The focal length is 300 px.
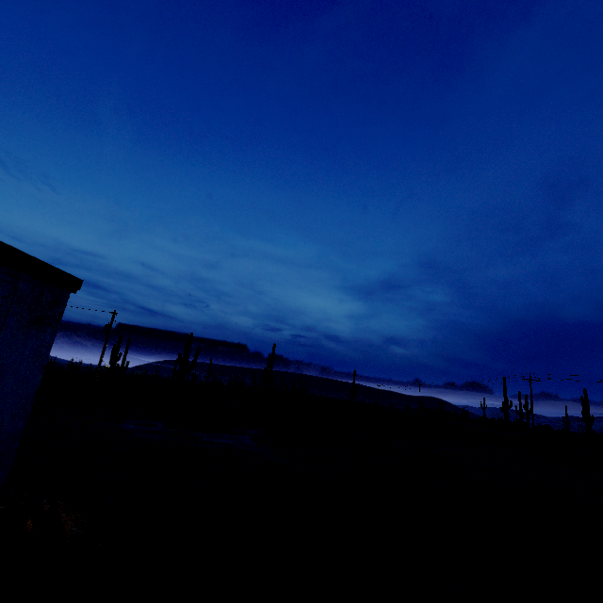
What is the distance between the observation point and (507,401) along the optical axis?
65.6m

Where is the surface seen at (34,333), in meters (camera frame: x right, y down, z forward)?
(-4.08, 0.48, 4.61)

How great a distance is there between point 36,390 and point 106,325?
26.4 metres

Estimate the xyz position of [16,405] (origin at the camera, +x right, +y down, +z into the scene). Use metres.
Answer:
(-4.21, 1.54, 4.46)

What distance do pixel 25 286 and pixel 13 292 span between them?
193mm

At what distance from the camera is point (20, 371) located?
4449mm

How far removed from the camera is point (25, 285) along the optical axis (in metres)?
4.37

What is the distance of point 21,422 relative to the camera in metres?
4.57

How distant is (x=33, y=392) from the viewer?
186 inches

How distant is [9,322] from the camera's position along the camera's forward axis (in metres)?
4.20

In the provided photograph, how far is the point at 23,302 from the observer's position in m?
4.36

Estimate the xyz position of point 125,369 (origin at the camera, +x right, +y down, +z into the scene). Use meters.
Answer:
(-22.49, 8.74, 38.59)

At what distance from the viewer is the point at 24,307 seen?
4387mm

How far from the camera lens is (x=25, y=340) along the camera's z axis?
4.48 metres

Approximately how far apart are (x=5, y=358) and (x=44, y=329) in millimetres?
686
